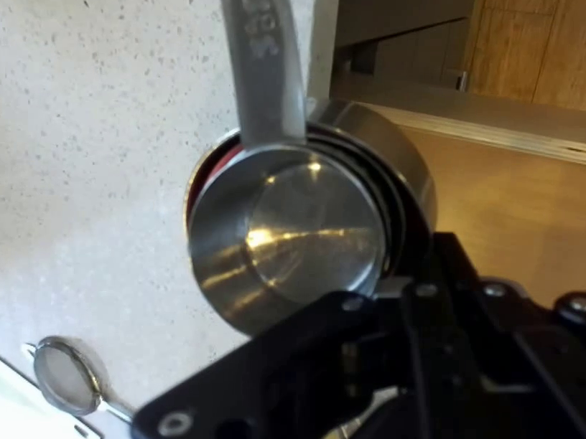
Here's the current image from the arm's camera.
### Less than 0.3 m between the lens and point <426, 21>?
no

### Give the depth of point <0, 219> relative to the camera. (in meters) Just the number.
0.43

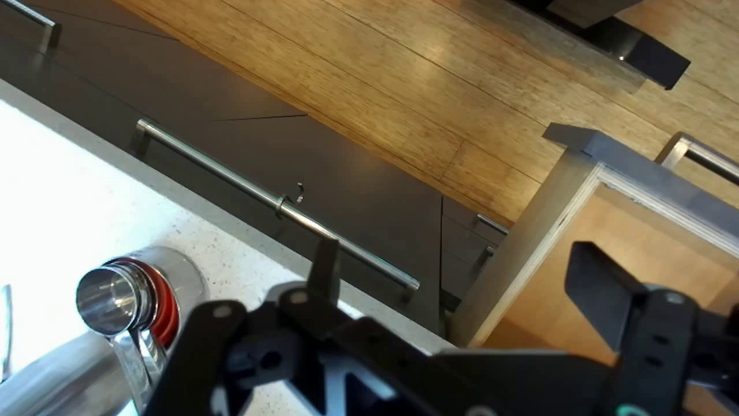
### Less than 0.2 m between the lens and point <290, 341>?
yes

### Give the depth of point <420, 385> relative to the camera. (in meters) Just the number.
0.08

